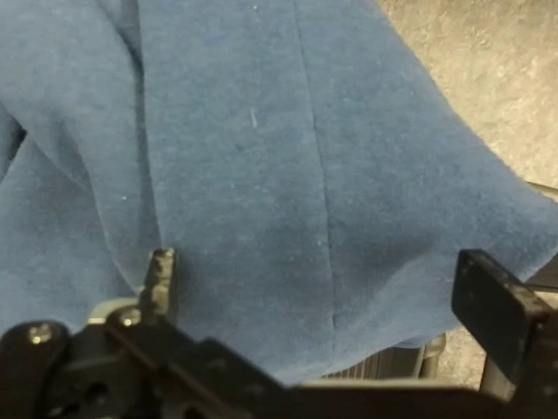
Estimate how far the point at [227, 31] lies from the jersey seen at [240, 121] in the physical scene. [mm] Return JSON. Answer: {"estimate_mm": 28}
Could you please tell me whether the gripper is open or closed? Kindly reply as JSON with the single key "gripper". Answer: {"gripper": "open"}
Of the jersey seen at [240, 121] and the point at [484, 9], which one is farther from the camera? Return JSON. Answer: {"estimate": "point at [484, 9]"}
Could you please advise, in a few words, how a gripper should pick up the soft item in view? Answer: Pinch a loose fold gently.
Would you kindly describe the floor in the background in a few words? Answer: Speckled beige or tan floor.
